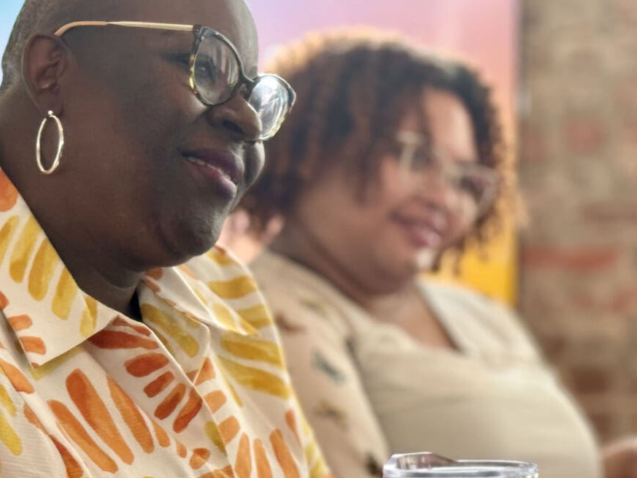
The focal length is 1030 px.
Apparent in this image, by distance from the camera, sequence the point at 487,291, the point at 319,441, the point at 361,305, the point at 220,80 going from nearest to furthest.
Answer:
the point at 220,80
the point at 319,441
the point at 361,305
the point at 487,291

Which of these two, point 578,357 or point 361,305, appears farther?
point 578,357

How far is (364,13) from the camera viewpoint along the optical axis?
2.36 m

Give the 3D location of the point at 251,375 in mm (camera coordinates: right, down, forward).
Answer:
(-61, 125, 943)

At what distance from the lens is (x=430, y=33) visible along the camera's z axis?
244 cm

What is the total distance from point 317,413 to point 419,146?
705mm

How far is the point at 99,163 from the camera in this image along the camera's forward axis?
0.77 metres

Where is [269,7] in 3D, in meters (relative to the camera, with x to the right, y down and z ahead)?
(-0.10, -0.50, 2.21)

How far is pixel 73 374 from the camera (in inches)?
29.4

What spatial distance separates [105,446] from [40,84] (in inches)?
10.9

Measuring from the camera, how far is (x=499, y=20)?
2.56 metres

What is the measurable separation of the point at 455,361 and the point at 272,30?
0.82 metres

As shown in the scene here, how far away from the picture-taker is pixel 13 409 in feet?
2.24

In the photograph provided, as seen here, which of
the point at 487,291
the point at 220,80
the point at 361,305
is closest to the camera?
the point at 220,80

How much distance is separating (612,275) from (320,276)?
112cm

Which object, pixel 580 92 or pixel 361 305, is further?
pixel 580 92

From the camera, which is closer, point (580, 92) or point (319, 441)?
point (319, 441)

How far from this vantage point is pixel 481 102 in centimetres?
225

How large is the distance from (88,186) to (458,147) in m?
1.41

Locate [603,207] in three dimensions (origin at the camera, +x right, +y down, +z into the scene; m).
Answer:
(0.74, -0.08, 2.67)

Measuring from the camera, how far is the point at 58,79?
2.55 feet

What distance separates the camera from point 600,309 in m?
2.67

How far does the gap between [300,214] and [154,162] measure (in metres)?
1.14
